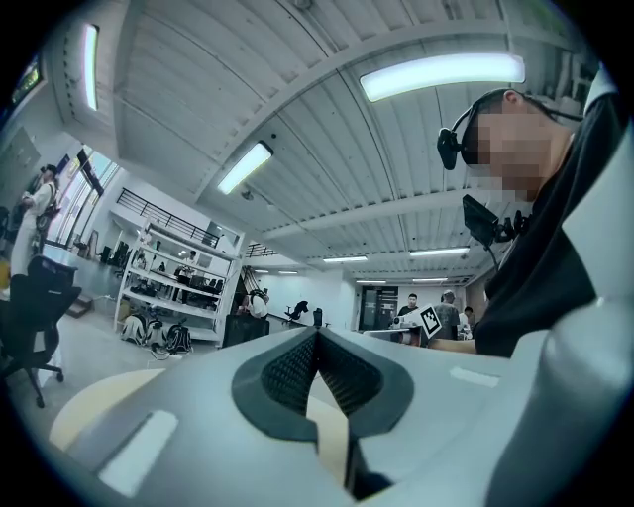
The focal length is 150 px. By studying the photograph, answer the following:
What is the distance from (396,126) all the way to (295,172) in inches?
54.36

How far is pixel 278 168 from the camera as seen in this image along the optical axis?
190.9 cm

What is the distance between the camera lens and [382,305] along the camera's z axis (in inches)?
192.47

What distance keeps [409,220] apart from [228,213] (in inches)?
154.92

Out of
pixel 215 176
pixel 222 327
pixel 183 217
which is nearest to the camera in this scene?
pixel 215 176

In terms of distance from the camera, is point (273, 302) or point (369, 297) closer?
point (369, 297)

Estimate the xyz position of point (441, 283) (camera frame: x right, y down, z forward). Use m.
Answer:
(4.386, 1.083, 4.325)

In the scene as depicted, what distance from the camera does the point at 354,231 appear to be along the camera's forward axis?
10.480ft

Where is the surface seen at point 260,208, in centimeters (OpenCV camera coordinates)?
(-117.8, -92.9, 292.3)

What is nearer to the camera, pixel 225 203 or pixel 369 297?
pixel 225 203

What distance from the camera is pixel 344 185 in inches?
80.31

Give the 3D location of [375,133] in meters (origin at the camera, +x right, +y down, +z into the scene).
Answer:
(0.600, -1.222, 1.220)

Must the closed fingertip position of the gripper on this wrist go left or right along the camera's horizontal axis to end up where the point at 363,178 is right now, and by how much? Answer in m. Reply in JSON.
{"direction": "right", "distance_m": 0.615}

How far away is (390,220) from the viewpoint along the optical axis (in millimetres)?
2550

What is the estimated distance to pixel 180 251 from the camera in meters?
6.708

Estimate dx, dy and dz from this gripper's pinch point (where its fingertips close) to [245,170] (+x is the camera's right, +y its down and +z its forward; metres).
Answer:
(-0.843, -1.015, 1.407)

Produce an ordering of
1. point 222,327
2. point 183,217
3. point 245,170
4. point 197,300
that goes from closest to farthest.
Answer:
1. point 245,170
2. point 222,327
3. point 197,300
4. point 183,217

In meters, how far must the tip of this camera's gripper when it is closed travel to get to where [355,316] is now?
5.780

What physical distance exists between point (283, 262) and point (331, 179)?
4012 mm

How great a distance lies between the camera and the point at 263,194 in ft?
8.243

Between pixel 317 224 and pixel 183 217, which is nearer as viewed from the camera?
pixel 317 224

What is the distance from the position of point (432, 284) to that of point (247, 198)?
237.44 inches

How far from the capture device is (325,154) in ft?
5.278

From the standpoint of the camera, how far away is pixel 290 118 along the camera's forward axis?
1214 millimetres

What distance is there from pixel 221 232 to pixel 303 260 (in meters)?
6.471

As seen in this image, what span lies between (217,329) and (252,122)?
3.675 m

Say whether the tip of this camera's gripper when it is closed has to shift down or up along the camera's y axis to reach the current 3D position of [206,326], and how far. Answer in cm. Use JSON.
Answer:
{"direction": "down", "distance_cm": 175.5}
